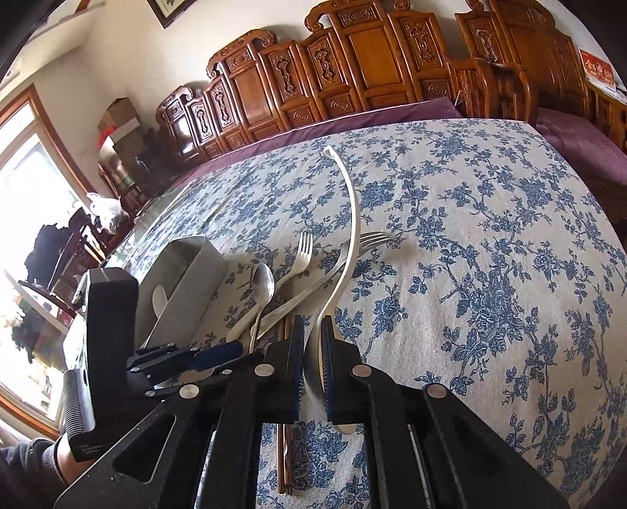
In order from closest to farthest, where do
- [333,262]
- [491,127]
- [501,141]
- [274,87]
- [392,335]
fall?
[392,335] → [333,262] → [501,141] → [491,127] → [274,87]

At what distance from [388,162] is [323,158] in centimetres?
14.8

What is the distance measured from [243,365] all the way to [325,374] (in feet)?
0.36

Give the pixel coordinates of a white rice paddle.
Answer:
[353, 243]

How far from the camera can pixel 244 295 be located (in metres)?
0.28

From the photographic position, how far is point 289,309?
0.23 m

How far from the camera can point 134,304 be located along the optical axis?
96 millimetres

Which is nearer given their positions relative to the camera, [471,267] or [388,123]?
[471,267]

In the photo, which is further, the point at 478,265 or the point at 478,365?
the point at 478,265

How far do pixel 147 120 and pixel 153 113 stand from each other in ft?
0.43

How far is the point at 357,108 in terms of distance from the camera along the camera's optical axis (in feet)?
3.19

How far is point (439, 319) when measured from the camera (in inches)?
6.84

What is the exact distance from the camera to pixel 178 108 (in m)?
1.30

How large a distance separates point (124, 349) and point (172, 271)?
30.1 centimetres

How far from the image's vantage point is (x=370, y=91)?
35.12 inches

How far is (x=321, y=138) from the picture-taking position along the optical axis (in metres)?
0.54

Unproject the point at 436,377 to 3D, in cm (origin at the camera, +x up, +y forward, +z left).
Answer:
(-8.3, 14.6, -9.1)

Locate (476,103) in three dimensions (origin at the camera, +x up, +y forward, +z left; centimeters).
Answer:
(48.5, 47.4, -49.4)
